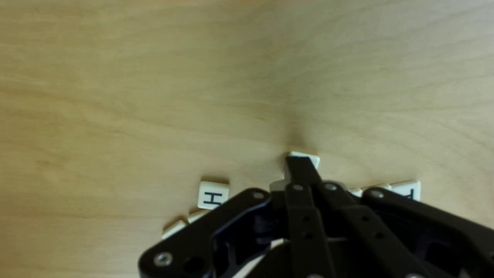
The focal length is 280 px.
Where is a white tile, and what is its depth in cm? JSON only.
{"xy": [407, 188], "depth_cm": 18.4}
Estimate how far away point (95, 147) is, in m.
0.165
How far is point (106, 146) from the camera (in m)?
0.165
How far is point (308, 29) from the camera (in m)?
0.143
